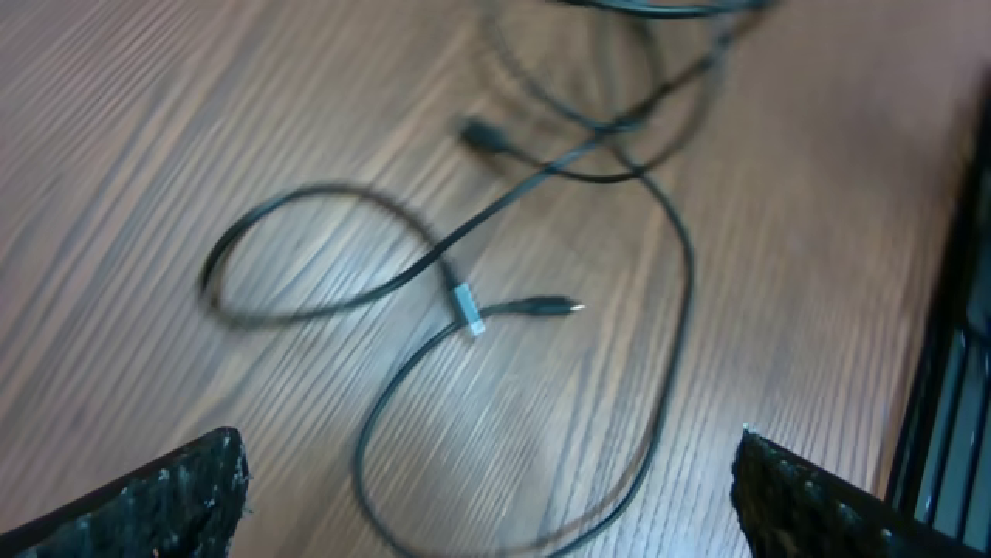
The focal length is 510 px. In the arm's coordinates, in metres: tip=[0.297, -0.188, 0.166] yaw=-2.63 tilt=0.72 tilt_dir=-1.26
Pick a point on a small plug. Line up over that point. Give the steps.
Small plug: at (483, 137)
Where the gripper would land: (435, 425)
Error right in the picture ~ 0.023 m
Error up in the picture ~ 0.169 m
Picture right, in the arm's axes = (cos(yaw), sin(yaw)) = (cos(-2.63), sin(-2.63)) = (-0.872, -0.490)
Picture up, in the arm's axes = (-sin(yaw), cos(yaw)) = (0.490, -0.872)
Move = error right * picture right + error up * picture up = 0.023 * (-0.872, -0.490) + 0.169 * (0.490, -0.872) = (0.063, -0.159) m
Target = tip + move = (0.297, -0.188) + (0.063, -0.159) = (0.360, -0.347) m
Distance to move = sqrt(0.063**2 + (-0.159)**2) = 0.171 m
Lined up to begin with (within 0.02 m)? 0.171 >= 0.02, so no
